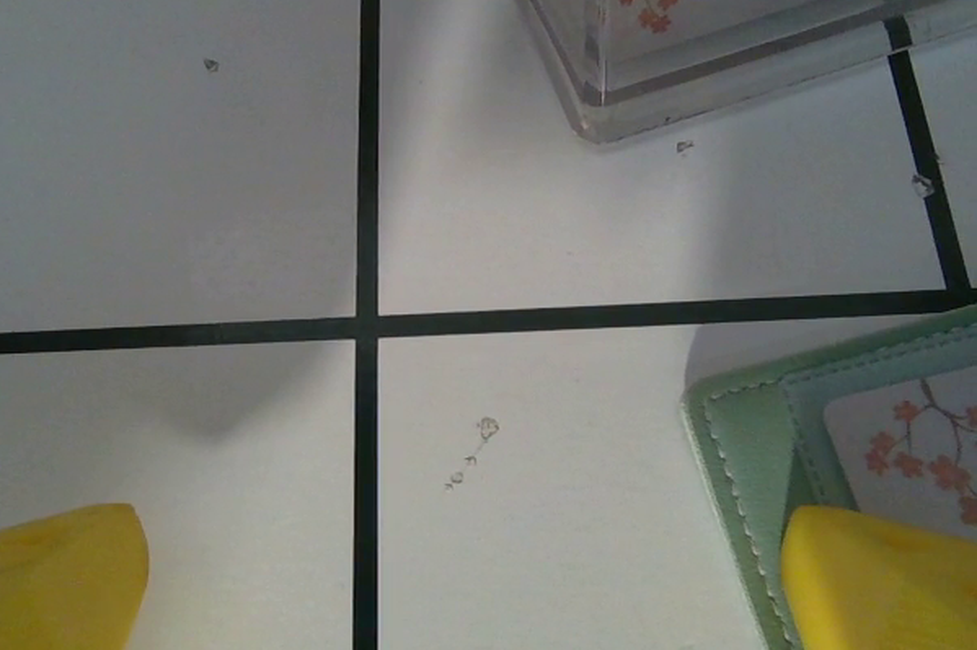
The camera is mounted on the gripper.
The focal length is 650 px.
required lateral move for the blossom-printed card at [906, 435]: Right.
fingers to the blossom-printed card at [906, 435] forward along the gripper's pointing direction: 0.5 inches.
